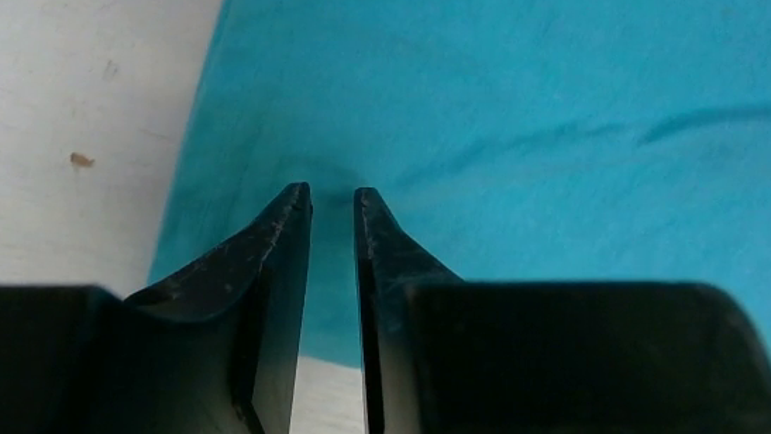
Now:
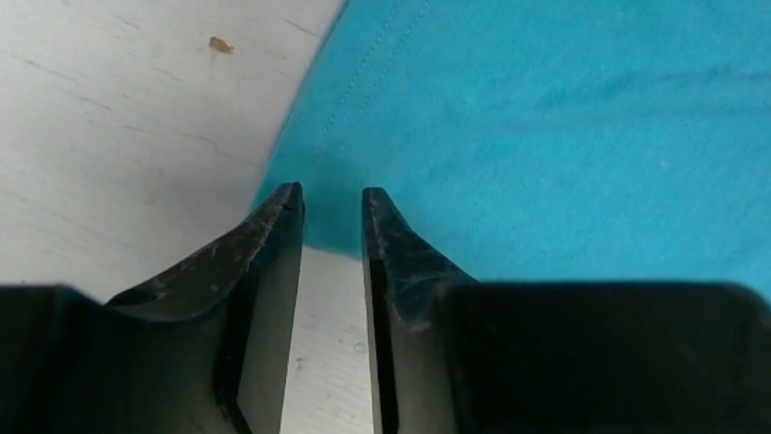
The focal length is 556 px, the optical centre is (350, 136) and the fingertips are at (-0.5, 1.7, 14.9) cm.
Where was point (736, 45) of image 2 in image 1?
[578, 103]
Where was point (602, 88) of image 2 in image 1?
[457, 159]
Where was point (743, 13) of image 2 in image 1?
[579, 71]
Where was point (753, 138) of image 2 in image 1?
[612, 188]
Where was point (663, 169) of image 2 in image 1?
[531, 228]
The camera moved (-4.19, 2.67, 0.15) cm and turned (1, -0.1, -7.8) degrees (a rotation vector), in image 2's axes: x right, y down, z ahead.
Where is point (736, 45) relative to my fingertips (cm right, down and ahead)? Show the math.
Match in image 1: (578, 103)
Lens distortion: small
Corrected for the turn = (578, 103) rotated by (-1, 0.1, 7.8) degrees = (581, 144)
Shift in x = 581 − 736 = -155 px
Pixels from centre = 581 − 350 = 231 px
Depth = (focal length × move right − pixels from centre × move ahead) ÷ shift = (556 × (-4.19) − 231 × 0.15) ÷ (-155) = (-2329.64 − 34.65) ÷ (-155) = -2364.29 ÷ (-155) = 15.3 cm
Right of the camera = (x − centre x) × depth ÷ focal length = (736 − 350) × 15.3 ÷ 556 = 10.6 cm
Down from the camera = (y − centre y) × depth ÷ focal length = (45 − 136) × 15.3 ÷ 556 = -2.5 cm
From the fingertips = (right, down, depth) − fingertips = (10.6, -2.5, 15.3) − (-0.5, 1.7, 14.9) = (11.1, -4.2, 0.4) cm
Would the fingertips close on that exact spot? no
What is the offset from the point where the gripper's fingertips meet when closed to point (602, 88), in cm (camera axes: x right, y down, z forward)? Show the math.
Match in image 1: (457, 159)
Lens distortion: small
Corrected for the turn = (457, 159) rotated by (-1, 0.1, 7.8) degrees = (453, 183)
Shift in x = 453 − 602 = -149 px
Pixels from centre = 453 − 350 = 103 px
Depth = (focal length × move right − pixels from centre × move ahead) ÷ shift = (556 × (-4.19) − 103 × 0.15) ÷ (-149) = (-2329.64 − 15.45) ÷ (-149) = -2345.09 ÷ (-149) = 15.7 cm
Right of the camera = (x − centre x) × depth ÷ focal length = (602 − 350) × 15.7 ÷ 556 = 7.1 cm
Down from the camera = (y − centre y) × depth ÷ focal length = (88 − 136) × 15.7 ÷ 556 = -1.4 cm
From the fingertips = (right, down, depth) − fingertips = (7.1, -1.4, 15.7) − (-0.5, 1.7, 14.9) = (7.6, -3.1, 0.8) cm
Would the fingertips close on that exact spot? no
